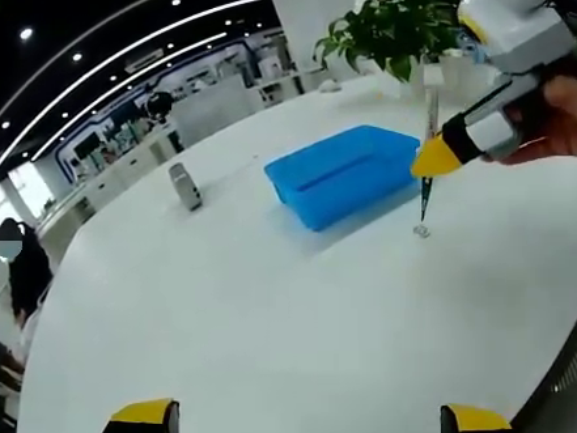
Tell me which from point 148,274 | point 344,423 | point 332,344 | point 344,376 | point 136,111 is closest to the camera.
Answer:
point 344,423

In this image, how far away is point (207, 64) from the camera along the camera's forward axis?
4.533 metres

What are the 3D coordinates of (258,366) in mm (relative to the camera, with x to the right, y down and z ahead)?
(-25, 115, 190)

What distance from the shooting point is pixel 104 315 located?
0.332 meters

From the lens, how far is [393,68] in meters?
0.595

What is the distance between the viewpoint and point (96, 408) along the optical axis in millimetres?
197

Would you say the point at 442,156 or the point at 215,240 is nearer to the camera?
the point at 442,156

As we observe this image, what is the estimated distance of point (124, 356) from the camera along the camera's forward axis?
249 millimetres

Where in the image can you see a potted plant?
(395, 30)

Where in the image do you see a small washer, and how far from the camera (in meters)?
(421,230), 0.248 meters

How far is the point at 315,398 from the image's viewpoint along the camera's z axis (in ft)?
0.506

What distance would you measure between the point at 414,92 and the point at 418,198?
0.555 meters

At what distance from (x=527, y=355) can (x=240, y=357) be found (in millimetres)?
223

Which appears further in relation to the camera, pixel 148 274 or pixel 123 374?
pixel 148 274

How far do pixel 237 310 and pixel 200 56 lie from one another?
18.152 feet

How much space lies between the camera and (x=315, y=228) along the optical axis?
0.970 feet

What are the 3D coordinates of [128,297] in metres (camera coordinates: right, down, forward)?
(-0.235, 0.106, 0.341)

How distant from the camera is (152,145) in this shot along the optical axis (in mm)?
2366

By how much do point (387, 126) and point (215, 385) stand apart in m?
0.523
